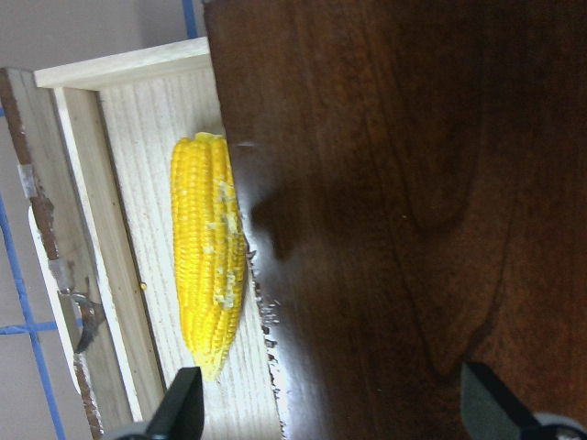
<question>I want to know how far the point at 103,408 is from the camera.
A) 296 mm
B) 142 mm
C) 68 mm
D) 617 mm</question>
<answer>A</answer>
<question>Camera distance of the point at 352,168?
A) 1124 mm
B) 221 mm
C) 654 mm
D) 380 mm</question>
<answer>B</answer>
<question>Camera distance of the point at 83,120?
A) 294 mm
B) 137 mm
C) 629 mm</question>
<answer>A</answer>
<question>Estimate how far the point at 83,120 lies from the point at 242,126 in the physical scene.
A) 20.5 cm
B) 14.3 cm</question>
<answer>B</answer>
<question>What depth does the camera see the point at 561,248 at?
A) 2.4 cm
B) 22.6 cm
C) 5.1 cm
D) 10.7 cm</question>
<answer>B</answer>
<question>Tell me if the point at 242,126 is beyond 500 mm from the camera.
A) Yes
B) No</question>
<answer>B</answer>
